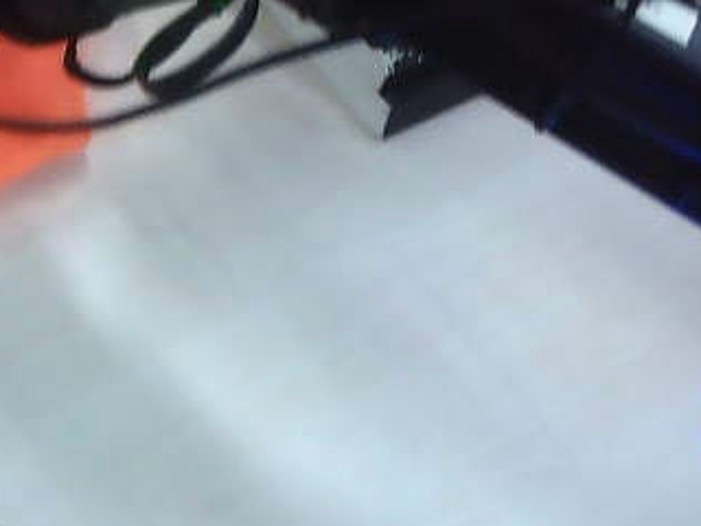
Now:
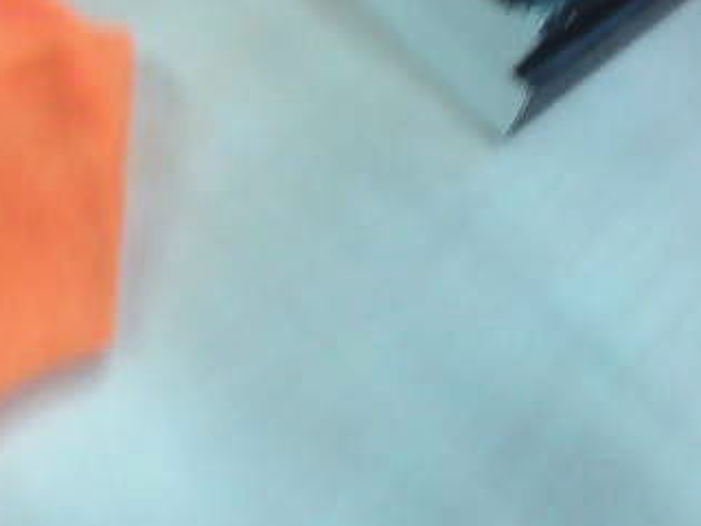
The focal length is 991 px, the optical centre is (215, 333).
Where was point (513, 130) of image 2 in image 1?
[385, 135]
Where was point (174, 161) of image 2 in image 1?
[143, 132]
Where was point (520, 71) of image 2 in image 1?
[381, 92]
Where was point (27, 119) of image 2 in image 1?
[41, 92]
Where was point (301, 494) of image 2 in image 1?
[176, 327]
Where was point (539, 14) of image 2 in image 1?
[394, 54]
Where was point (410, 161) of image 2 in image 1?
[308, 147]
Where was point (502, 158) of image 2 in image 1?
[377, 153]
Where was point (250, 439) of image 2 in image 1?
[152, 293]
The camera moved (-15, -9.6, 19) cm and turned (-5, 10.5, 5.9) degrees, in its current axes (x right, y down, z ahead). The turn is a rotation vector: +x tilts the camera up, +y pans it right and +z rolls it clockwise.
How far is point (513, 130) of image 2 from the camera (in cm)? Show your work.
In image 1: (385, 135)
Lens distortion: small
Without the rotation = (385, 135) rotated by (5, -10.5, -5.9) degrees = (178, 39)
Parallax in x = 178 - 513 = -335 px
Pixels from centre = 178 - 215 = -37 px
Depth = (focal length * move right - pixels from centre * move ahead) / parallax = (991 * (-15) - (-37) * 19) / (-335) = (-14865 - (-703)) / (-335) = -14162 / (-335) = 42.3 cm
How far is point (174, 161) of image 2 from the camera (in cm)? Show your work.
In image 1: (143, 132)
Lens distortion: small
Without the rotation = (143, 132) rotated by (5, -10.5, -5.9) degrees = (-74, 50)
Parallax in x = -74 - 174 = -248 px
Pixels from centre = -74 - 215 = -289 px
Depth = (focal length * move right - pixels from centre * move ahead) / parallax = (991 * (-15) - (-289) * 19) / (-248) = (-14865 - (-5491)) / (-248) = -9374 / (-248) = 37.8 cm
